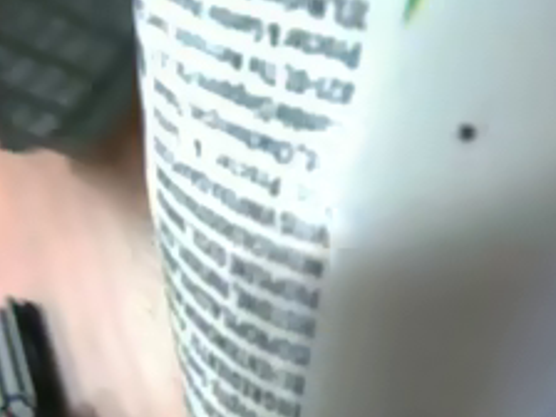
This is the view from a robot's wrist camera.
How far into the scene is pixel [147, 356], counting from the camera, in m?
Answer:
Estimated at 0.544m.
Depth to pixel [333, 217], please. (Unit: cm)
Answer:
That's 5.4cm.
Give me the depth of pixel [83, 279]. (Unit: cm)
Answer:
That's 61.6cm.
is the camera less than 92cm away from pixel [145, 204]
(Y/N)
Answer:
Y
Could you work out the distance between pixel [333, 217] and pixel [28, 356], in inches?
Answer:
Around 23.3in, point to point.
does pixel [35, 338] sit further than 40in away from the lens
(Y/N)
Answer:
N
